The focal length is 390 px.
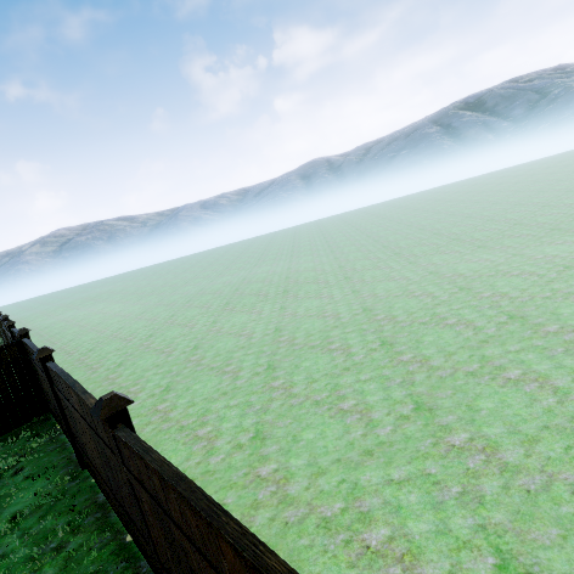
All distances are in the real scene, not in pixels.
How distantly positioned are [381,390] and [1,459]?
7.49m

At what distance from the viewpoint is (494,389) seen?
618 cm

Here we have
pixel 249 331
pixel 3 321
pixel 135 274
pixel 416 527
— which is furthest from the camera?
pixel 135 274

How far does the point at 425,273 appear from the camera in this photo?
13.6 meters

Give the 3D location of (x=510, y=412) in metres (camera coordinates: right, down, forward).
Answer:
(2.92, 1.66, 5.60)

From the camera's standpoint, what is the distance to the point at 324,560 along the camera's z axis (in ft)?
13.3

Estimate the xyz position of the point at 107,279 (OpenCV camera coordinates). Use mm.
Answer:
(-24298, -1059, 50080)

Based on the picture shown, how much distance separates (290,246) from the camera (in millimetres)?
31608

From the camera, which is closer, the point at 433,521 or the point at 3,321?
the point at 433,521

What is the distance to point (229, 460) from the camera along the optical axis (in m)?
5.94

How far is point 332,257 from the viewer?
70.6 feet

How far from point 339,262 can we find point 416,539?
16175 millimetres

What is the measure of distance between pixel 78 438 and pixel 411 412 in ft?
17.0

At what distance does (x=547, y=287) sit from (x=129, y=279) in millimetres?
39629

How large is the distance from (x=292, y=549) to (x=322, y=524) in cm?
42

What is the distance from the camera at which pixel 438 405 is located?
6.11 m

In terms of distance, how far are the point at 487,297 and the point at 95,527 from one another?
9191 mm

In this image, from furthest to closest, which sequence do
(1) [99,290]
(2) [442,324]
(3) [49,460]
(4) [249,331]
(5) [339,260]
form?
(1) [99,290]
(5) [339,260]
(4) [249,331]
(2) [442,324]
(3) [49,460]

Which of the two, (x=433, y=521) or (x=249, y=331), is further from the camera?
(x=249, y=331)

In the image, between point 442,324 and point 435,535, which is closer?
point 435,535

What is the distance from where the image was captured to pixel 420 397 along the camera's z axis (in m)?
6.42

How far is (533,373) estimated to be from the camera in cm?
634

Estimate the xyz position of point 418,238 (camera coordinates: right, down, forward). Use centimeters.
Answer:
(653, -246, 2041)
